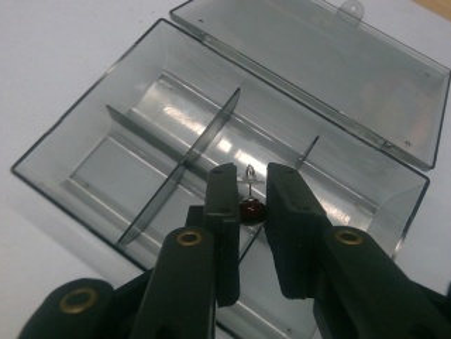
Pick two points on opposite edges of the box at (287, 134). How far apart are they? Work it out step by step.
True span ≈ 25.2 cm
Opposite edges: (47, 134), (439, 134)
Span in pixels = 439 − 47 = 392 px
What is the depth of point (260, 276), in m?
0.184
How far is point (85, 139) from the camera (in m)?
0.187
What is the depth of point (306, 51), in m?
0.237
